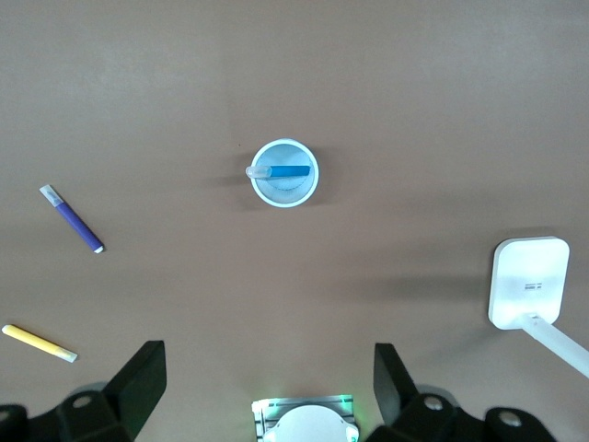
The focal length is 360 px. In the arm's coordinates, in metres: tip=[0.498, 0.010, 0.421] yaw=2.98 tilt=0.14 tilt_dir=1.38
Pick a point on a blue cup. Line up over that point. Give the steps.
Blue cup: pixel (286, 193)
Spot straight below the gripper: (287, 205)
Gap right in the image ~ -0.002 m
Gap up in the image ~ 0.006 m
Image right, in the arm's axes = (cos(yaw), sin(yaw)) = (cos(2.98), sin(2.98)) = (-0.987, 0.161)
Image up, in the arm's axes = (-sin(yaw), cos(yaw)) = (-0.161, -0.987)
Move = gap right * image right + gap up * image up = -0.002 * (-0.987, 0.161) + 0.006 * (-0.161, -0.987) = (0.001, -0.006) m
Goal = tip + move = (0.498, 0.010) + (0.001, -0.006) = (0.499, 0.004) m
Distance to move = sqrt(0.001**2 + (-0.006)**2) = 0.006 m
Lined up to begin with (within 0.02 m)? 0.006 < 0.02, so yes
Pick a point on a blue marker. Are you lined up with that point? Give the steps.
Blue marker: pixel (286, 172)
Spot straight below the gripper: (287, 205)
Gap right in the image ~ -0.001 m
Gap up in the image ~ 0.039 m
Image right, in the arm's axes = (cos(yaw), sin(yaw)) = (cos(2.98), sin(2.98)) = (-0.987, 0.161)
Image up, in the arm's axes = (-sin(yaw), cos(yaw)) = (-0.161, -0.987)
Move = gap right * image right + gap up * image up = -0.001 * (-0.987, 0.161) + 0.039 * (-0.161, -0.987) = (-0.005, -0.039) m
Goal = tip + move = (0.498, 0.010) + (-0.005, -0.039) = (0.493, -0.029) m
Distance to move = sqrt((-0.005)**2 + (-0.039)**2) = 0.039 m
Lined up (within 0.02 m)? 0.039 >= 0.02, so no
